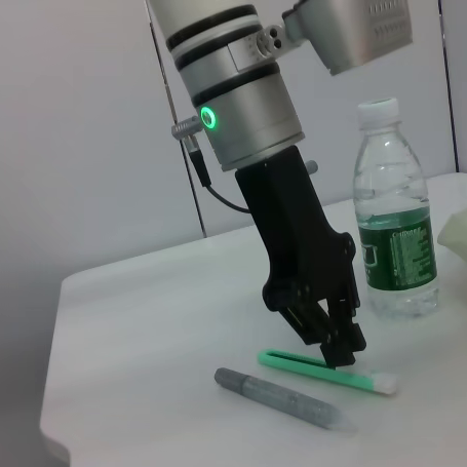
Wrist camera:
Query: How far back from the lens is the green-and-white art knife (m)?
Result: 0.449m
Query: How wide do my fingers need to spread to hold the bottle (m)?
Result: 0.058m
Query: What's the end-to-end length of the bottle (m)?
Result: 0.176m
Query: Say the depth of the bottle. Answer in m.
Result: 0.488m
